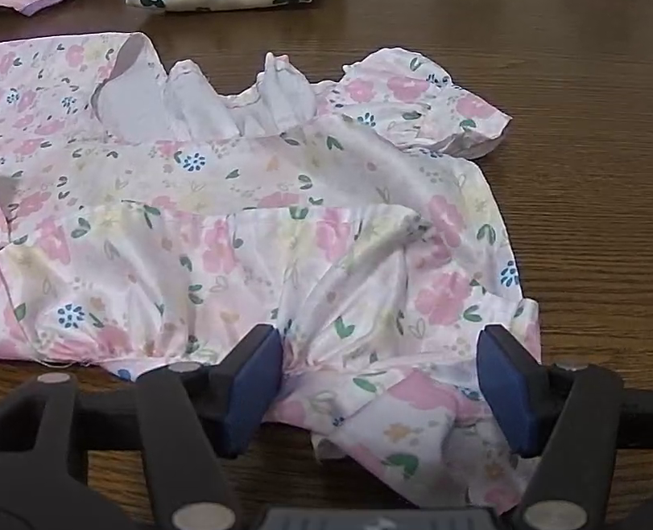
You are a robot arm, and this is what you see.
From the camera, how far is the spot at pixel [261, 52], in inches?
14.3in
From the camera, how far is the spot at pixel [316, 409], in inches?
5.3in
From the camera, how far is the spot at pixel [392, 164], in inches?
8.3in
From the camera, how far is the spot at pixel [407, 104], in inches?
10.3in
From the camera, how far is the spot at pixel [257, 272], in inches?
6.9in
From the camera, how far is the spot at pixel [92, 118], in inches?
11.7in
